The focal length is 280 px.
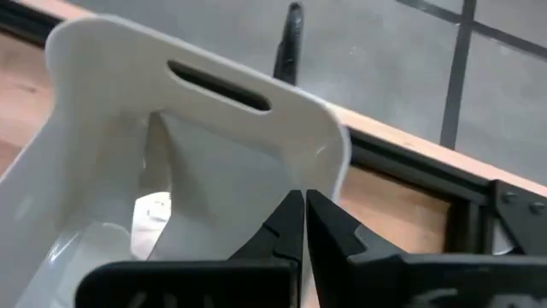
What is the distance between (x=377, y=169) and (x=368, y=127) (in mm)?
35

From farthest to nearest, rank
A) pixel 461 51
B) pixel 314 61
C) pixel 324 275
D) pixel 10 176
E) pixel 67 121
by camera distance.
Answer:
pixel 461 51 > pixel 314 61 > pixel 67 121 > pixel 10 176 > pixel 324 275

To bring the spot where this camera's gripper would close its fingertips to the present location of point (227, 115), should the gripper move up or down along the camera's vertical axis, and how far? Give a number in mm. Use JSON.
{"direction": "up", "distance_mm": 42}

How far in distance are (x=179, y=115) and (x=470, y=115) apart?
143.7 cm

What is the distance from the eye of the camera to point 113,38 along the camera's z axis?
13.1cm

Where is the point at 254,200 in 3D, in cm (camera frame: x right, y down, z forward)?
(-1.7, 3.1, 18.7)

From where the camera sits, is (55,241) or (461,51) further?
(461,51)

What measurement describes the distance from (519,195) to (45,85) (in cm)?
33.8

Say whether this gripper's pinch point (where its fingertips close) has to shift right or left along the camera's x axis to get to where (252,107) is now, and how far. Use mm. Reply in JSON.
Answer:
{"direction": "left", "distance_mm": 26}

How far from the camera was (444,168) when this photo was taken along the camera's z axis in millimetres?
194

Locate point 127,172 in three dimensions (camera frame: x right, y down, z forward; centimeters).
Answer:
(-9.9, 1.2, 18.1)

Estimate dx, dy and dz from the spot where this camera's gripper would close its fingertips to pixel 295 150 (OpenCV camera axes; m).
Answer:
(0.000, -0.021, 0.070)

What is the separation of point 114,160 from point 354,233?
0.560ft

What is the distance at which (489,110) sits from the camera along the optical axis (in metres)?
1.289

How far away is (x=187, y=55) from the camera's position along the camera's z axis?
0.433ft

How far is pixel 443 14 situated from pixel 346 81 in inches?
30.78

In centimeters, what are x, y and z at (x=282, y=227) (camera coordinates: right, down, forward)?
(0.1, 1.9, 7.3)

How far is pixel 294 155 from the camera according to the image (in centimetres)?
18.4

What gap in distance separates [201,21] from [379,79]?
0.779 metres

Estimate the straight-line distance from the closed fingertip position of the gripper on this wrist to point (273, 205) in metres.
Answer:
0.082

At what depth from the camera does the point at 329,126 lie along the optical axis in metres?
0.136

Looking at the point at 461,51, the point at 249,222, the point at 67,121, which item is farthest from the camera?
the point at 461,51

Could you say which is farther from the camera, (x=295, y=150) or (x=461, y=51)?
(x=461, y=51)

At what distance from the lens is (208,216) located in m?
0.182

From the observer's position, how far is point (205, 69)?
135 mm

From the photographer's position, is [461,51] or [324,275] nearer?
[324,275]

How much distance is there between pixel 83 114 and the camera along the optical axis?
0.158 metres
